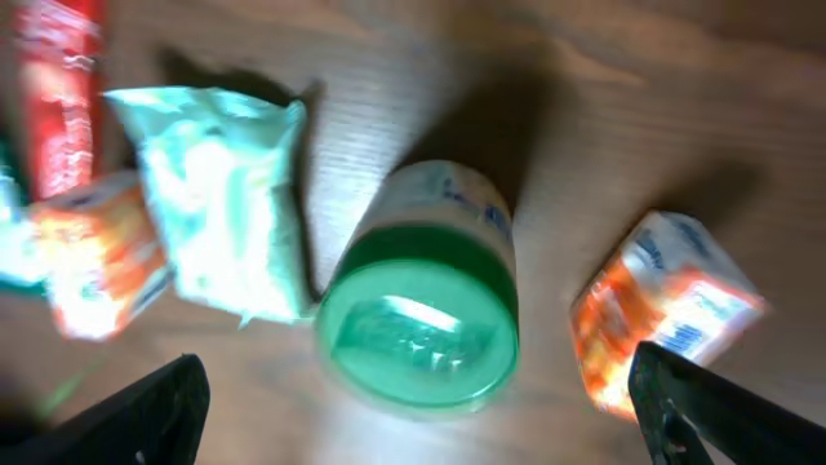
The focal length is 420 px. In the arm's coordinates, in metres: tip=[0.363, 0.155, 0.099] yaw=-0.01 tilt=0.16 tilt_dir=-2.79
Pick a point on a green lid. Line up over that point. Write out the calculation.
Green lid: at (417, 324)
Spot straight below the gripper: (429, 283)
Error right in the picture: about -0.003 m
Error up in the picture: about -0.014 m
Picture right, in the arm's axes = (cos(yaw), sin(yaw)) = (cos(-0.01), sin(-0.01)) = (1.000, -0.010)
Picture up, in the arm's axes = (-sin(yaw), cos(yaw)) = (0.010, 1.000)
Move = error right * picture right + error up * picture up = -0.003 * (1.000, -0.010) + (-0.014) * (0.010, 1.000) = (-0.003, -0.014) m
Goal = tip + move = (0.363, 0.155) + (-0.003, -0.014) = (0.360, 0.141) m
Distance to move = sqrt((-0.003)^2 + (-0.014)^2) = 0.014 m
Lined up before moving (within 0.02 m)? 0.014 < 0.02, so yes
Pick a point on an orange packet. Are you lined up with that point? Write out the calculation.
Orange packet: at (101, 252)
Spot straight below the gripper: (429, 283)
Error right in the picture: about -0.155 m
Error up in the picture: about -0.023 m (measured parallel to the ground, though from here the point appears above the landing spot)
Picture right, in the arm's axes = (cos(yaw), sin(yaw)) = (cos(-0.01), sin(-0.01)) = (1.000, -0.010)
Picture up, in the arm's axes = (-sin(yaw), cos(yaw)) = (0.010, 1.000)
Move = error right * picture right + error up * picture up = -0.155 * (1.000, -0.010) + (-0.023) * (0.010, 1.000) = (-0.155, -0.021) m
Goal = tip + move = (0.363, 0.155) + (-0.155, -0.021) = (0.208, 0.134) m
Distance to move = sqrt((-0.155)^2 + (-0.021)^2) = 0.156 m
Lined up (within 0.02 m)? 0.156 >= 0.02, so no
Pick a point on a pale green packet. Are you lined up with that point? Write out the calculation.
Pale green packet: at (213, 136)
Spot straight below the gripper: (429, 283)
Error right in the picture: about -0.100 m
Error up in the picture: about 0.027 m
Picture right, in the arm's axes = (cos(yaw), sin(yaw)) = (cos(-0.01), sin(-0.01)) = (1.000, -0.010)
Picture up, in the arm's axes = (-sin(yaw), cos(yaw)) = (0.010, 1.000)
Move = error right * picture right + error up * picture up = -0.100 * (1.000, -0.010) + 0.027 * (0.010, 1.000) = (-0.100, 0.028) m
Goal = tip + move = (0.363, 0.155) + (-0.100, 0.028) = (0.263, 0.183) m
Distance to move = sqrt((-0.100)^2 + 0.028^2) = 0.104 m
Lined up (within 0.02 m)? 0.104 >= 0.02, so no
